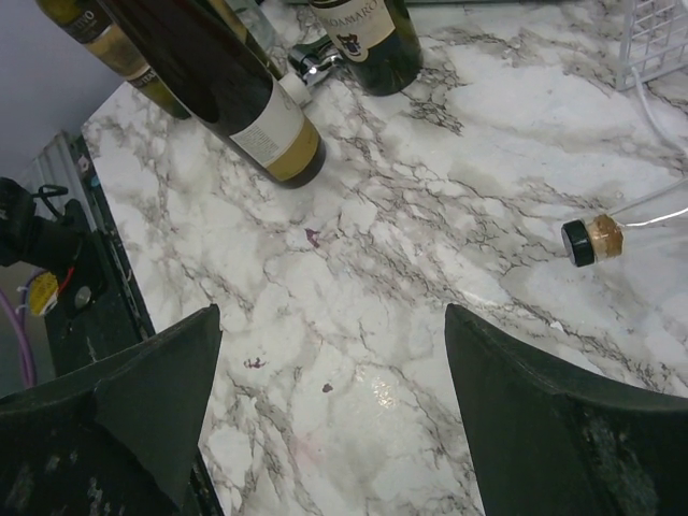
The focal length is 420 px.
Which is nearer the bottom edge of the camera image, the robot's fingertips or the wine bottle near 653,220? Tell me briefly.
The robot's fingertips are closer to the bottom edge than the wine bottle near 653,220.
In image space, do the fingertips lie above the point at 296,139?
No.
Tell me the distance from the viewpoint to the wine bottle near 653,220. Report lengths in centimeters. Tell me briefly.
Somewhere near 29.5 centimeters.
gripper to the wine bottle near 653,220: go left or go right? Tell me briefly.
right
